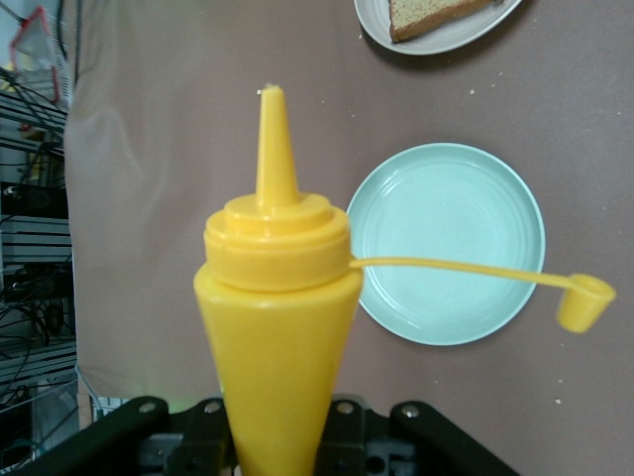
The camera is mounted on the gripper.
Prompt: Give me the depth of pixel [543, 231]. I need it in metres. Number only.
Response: 0.331

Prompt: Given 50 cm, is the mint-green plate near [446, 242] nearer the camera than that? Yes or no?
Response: Yes.

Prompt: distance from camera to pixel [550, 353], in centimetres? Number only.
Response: 34.5

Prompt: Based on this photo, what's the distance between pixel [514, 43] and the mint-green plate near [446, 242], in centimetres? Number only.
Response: 20.6

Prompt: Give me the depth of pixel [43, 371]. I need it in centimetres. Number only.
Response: 120.9

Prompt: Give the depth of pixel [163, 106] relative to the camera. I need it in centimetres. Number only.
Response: 63.8

